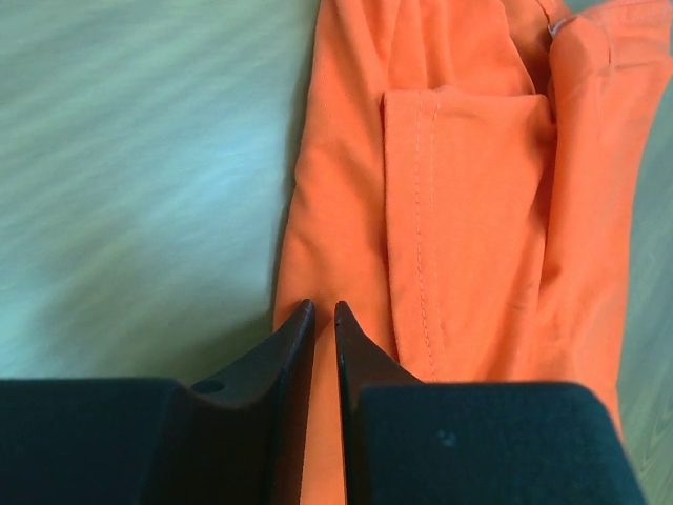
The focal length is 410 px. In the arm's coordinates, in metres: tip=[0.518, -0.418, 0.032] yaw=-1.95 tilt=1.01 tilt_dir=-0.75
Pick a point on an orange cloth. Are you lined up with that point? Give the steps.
Orange cloth: at (473, 144)
Going straight down, the gripper lands at: (321, 309)
Offset right in the picture: about 0.073 m
Offset up in the picture: about 0.070 m
Picture right, in the arm's axes = (cos(yaw), sin(yaw)) = (cos(-1.95), sin(-1.95)) = (-0.370, -0.929)
Picture up, in the arm's axes = (-sin(yaw), cos(yaw)) = (0.929, -0.370)
Move = offset right * picture right + offset up * picture up = 0.073 * (-0.370, -0.929) + 0.070 * (0.929, -0.370) = (0.038, -0.094) m
New position = tip + move = (0.518, -0.418) + (0.038, -0.094) = (0.556, -0.512) m
Distance to move = sqrt(0.038^2 + (-0.094)^2) = 0.101 m
Lined up (within 0.02 m)? 0.101 >= 0.02, so no
